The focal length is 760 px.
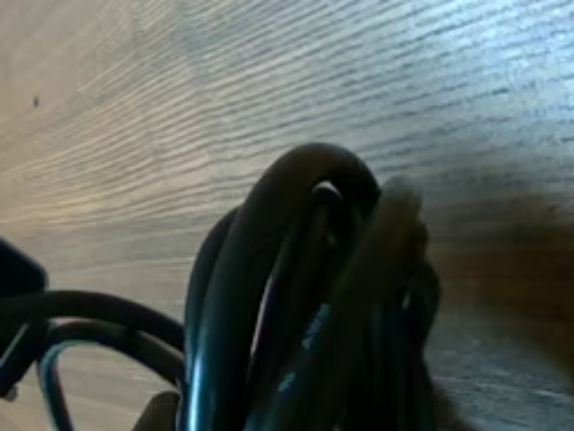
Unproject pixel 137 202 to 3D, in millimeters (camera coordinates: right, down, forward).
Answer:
(-60, -5, 301)

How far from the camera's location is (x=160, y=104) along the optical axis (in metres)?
0.271

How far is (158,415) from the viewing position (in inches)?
3.38

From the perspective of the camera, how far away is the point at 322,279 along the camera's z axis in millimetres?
95

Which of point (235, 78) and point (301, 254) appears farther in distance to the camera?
point (235, 78)

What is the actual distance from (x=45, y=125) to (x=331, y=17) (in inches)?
8.80

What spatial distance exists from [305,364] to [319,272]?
0.015 m

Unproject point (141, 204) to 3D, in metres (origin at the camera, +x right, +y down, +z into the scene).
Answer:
(-0.058, -0.004, 0.298)

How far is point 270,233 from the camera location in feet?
0.306

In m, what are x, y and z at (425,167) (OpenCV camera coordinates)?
(0.031, -0.011, 0.175)

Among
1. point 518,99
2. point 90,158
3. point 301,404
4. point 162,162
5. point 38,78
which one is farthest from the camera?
point 38,78

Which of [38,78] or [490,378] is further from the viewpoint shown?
[38,78]

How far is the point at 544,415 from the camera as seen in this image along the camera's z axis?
162mm

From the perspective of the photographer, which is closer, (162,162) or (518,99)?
(518,99)

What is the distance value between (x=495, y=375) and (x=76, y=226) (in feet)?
0.790

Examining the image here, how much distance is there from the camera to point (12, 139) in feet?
1.370

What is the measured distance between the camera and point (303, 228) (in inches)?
3.83

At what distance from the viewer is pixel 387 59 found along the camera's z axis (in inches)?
6.99

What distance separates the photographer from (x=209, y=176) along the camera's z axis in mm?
252

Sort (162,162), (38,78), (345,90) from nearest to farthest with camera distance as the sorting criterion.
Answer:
1. (345,90)
2. (162,162)
3. (38,78)

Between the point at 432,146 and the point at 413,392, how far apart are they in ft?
0.189

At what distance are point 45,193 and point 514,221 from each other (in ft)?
0.938

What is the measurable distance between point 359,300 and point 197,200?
17.6 centimetres
